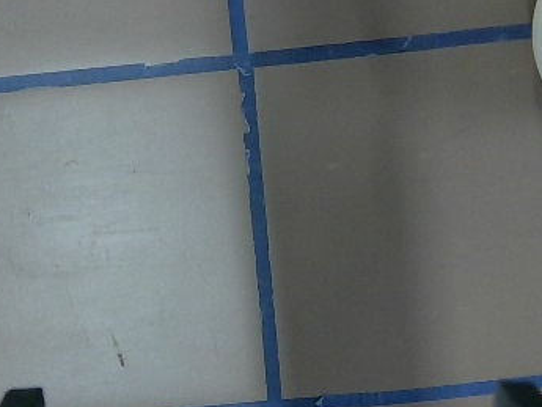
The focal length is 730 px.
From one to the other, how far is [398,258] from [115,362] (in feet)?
0.675

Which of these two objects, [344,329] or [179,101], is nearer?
[179,101]

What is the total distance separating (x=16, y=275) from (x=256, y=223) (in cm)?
16.6

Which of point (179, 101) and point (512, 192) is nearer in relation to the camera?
point (179, 101)

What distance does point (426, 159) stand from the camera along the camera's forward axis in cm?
48.6

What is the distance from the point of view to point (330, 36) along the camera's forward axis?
18.13 inches

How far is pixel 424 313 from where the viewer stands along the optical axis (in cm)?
51.3

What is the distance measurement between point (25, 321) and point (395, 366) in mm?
255

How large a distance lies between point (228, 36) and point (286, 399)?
25.3cm

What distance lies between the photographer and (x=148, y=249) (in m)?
0.488

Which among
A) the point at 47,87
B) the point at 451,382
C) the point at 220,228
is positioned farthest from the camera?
the point at 451,382

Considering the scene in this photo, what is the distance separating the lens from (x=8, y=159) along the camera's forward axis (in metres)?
0.466

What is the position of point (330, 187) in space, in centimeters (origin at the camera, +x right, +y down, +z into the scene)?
(3.9, -1.1, 48.6)

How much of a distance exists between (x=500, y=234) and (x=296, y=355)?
160mm

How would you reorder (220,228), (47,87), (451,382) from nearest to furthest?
1. (47,87)
2. (220,228)
3. (451,382)

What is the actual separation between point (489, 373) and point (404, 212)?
130mm

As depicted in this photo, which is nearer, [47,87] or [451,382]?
[47,87]

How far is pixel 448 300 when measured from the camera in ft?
1.678

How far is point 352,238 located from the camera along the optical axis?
49.6 cm

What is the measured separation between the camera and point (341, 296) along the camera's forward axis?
50.6 centimetres

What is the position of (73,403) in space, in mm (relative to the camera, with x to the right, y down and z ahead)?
(-138, 139, 513)

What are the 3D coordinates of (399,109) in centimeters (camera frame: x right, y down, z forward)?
(8.3, -6.1, 47.6)

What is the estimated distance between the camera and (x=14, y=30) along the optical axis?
0.445 meters
